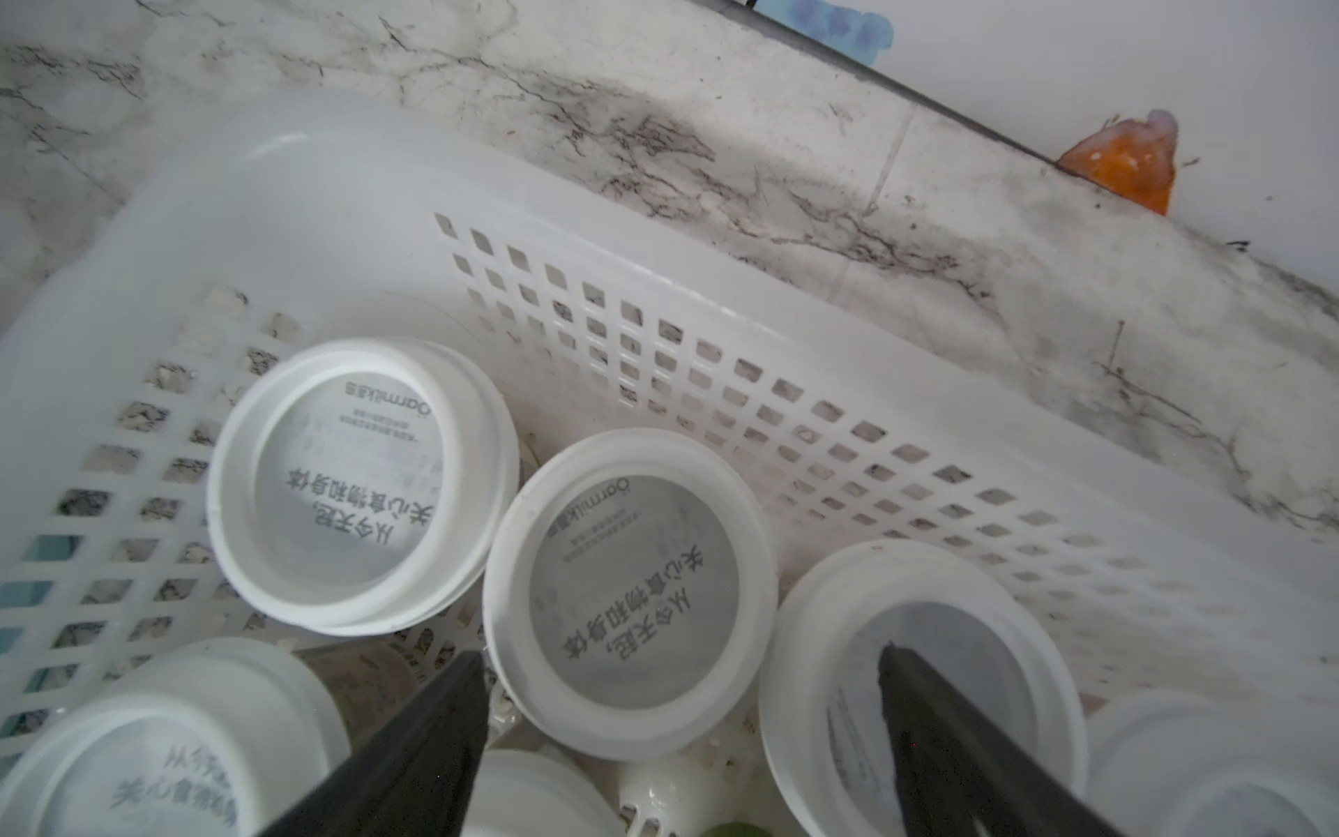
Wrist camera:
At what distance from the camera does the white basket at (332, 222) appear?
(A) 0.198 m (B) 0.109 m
(B) 0.109 m
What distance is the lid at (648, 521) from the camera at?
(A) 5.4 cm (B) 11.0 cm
(B) 11.0 cm
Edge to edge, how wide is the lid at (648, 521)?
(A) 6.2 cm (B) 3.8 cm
(A) 6.2 cm
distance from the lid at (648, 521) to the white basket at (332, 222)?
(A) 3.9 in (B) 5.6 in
(A) 3.9 in
